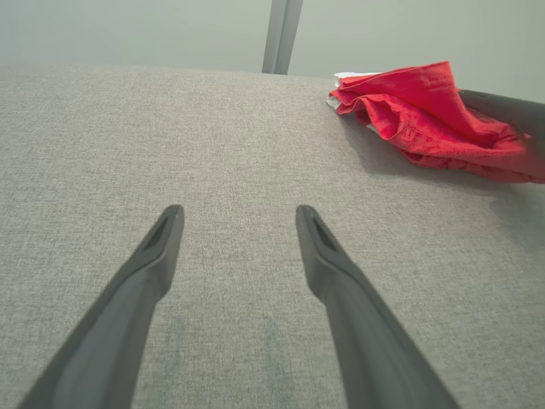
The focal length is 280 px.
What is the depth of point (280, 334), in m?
0.144
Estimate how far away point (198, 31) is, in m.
0.626
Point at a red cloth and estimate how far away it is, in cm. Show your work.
Position in the image: (404, 100)
Edges: (373, 75), (537, 183)
Apparent size = √((537 − 373)² + (183 − 75)²) = 196 px
Physical size ≈ 16.4 cm
Depth = focal length × physical size / apparent size = 280 × 16.4 / 196 = 23.4 cm
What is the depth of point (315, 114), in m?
0.298
